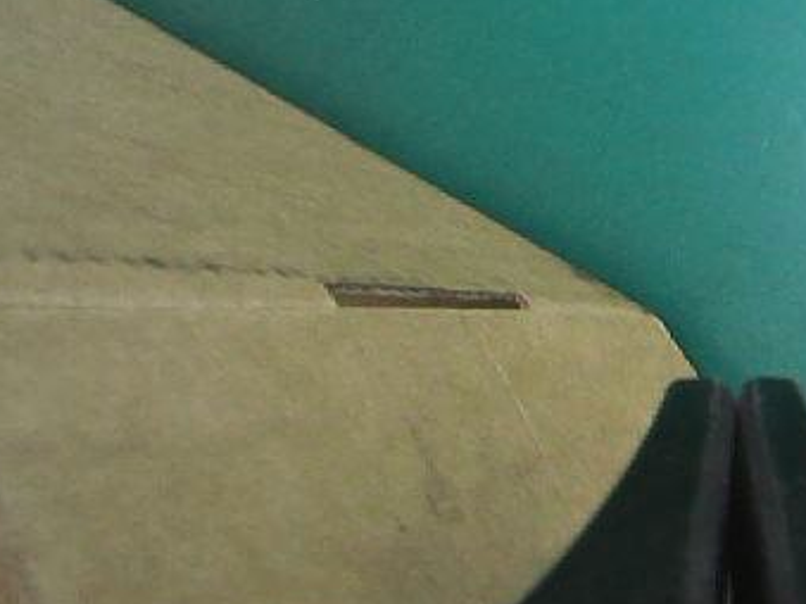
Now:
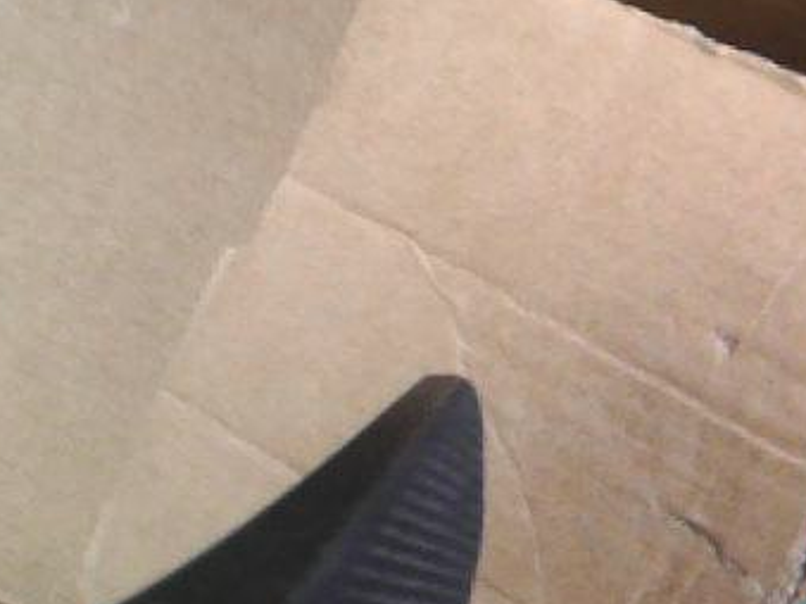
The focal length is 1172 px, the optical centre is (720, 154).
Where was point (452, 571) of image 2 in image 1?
on the gripper
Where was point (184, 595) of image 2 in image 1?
on the gripper
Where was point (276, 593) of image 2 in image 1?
on the gripper
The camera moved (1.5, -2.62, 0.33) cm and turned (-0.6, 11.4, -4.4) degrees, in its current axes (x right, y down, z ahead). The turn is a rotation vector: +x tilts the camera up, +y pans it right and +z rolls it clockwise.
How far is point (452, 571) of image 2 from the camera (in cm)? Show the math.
Match in image 1: it moves with the camera, so can't triangulate
Estimated depth ≈ 11.2 cm
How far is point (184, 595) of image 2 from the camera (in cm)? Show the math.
Match in image 1: it moves with the camera, so can't triangulate
Estimated depth ≈ 7.8 cm
